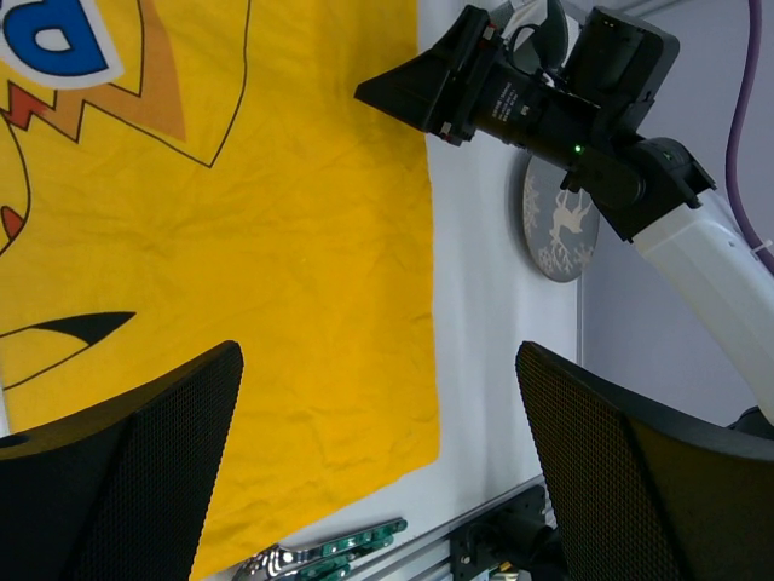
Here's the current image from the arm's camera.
lateral delta fingertips to the yellow cloth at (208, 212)
Use a full sentence. The off-center distance of the yellow cloth from the gripper centerline is 13.7 cm left.
Would a 36 cm advance of the TCP along its approach vector fall short of the yellow cloth? Yes or no? no
